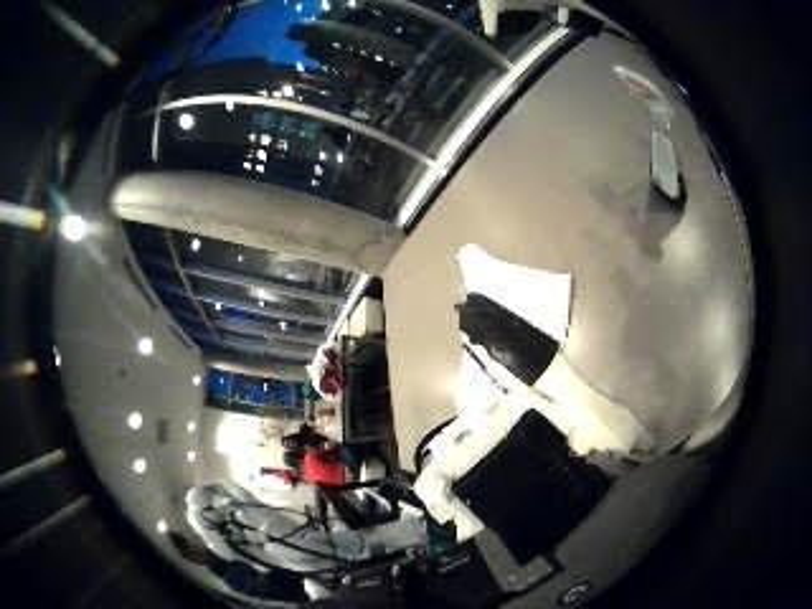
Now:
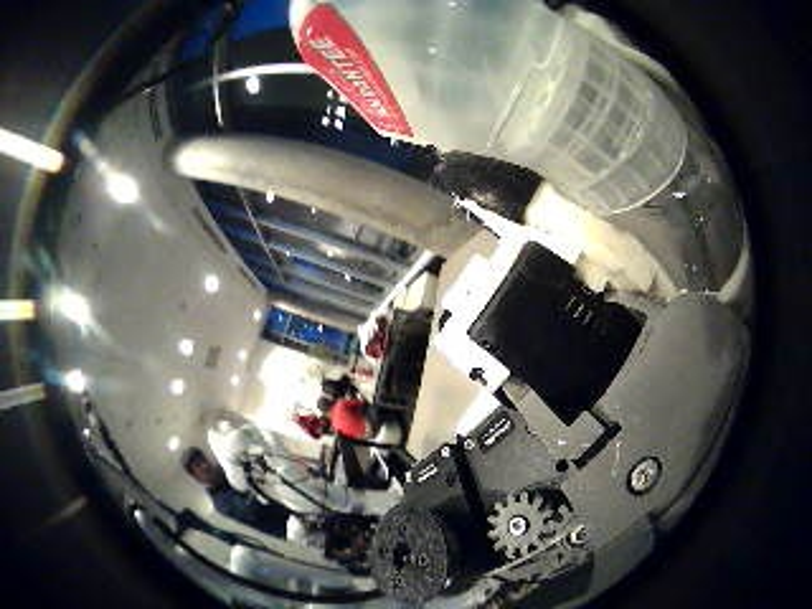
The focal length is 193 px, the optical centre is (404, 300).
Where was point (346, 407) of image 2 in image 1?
[317, 457]
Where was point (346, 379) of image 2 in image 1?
[307, 428]
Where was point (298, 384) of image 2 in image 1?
[257, 449]
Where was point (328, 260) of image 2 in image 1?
[262, 305]
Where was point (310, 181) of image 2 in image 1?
[239, 214]
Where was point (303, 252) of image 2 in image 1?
[235, 301]
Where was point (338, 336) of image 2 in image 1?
[286, 389]
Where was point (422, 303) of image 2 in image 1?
[367, 326]
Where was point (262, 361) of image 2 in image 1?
[214, 431]
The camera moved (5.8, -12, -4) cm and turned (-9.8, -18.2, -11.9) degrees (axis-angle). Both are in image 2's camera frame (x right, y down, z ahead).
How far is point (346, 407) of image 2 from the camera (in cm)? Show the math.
Same point in image 1: (317, 457)
Lens distortion: too large to triangulate
Estimated depth ≈ 206.0 cm
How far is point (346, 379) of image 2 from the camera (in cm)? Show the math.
Same point in image 1: (307, 428)
Lens distortion: too large to triangulate
Estimated depth ≈ 307.6 cm
